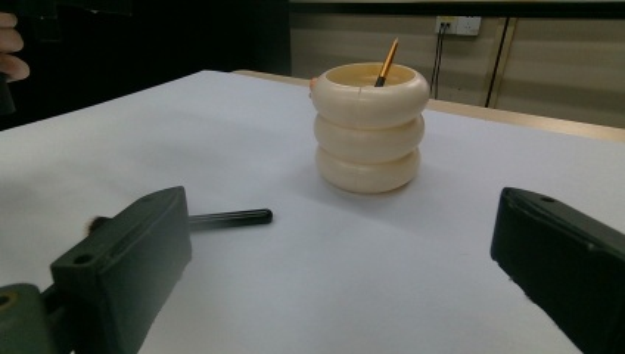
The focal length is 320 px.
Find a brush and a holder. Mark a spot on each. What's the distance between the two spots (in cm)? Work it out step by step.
Brush: at (221, 219), depth ~ 26.6 cm
Holder: at (369, 126), depth ~ 25.5 cm
Gap in the image plane ~ 14.2 cm
Depth gap = 26.6 - 25.5 = 1.1 cm
Total distance = sqrt(gap in the image plane**2 + depth gap**2) = sqrt(14.2**2 + 1.1**2) = 14.2 cm
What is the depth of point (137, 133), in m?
0.450
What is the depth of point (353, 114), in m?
0.253
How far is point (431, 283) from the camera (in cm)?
21.0
